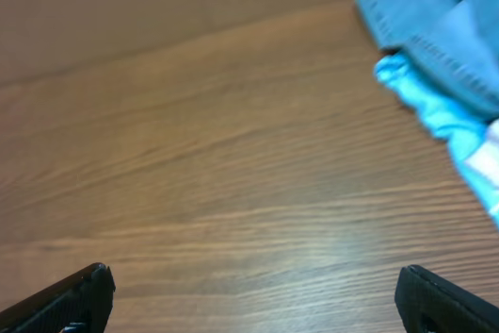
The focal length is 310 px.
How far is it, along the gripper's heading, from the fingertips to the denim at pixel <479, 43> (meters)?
0.314
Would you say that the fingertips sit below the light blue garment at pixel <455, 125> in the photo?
yes
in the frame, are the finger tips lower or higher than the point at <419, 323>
higher
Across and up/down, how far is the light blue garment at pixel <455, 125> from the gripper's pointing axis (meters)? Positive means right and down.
+0.224, +0.027
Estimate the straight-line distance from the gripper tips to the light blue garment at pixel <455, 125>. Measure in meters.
0.344
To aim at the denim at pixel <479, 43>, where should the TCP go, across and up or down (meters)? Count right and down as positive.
+0.262, -0.057
